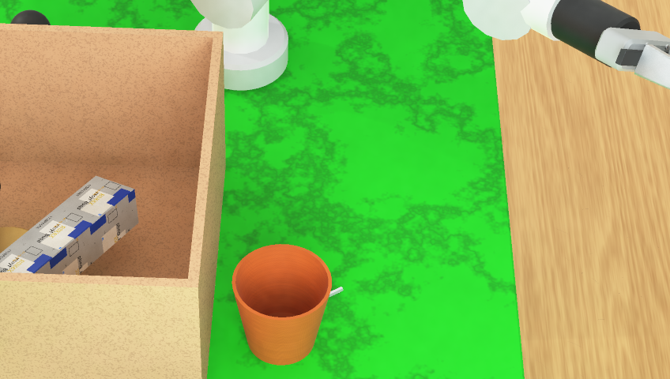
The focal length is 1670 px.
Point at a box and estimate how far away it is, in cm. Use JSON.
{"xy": [74, 231], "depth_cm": 143.5}
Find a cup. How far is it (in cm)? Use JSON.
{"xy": [281, 294], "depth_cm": 147.0}
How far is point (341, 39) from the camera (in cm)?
174.4
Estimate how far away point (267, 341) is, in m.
1.415
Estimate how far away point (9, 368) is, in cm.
135.9
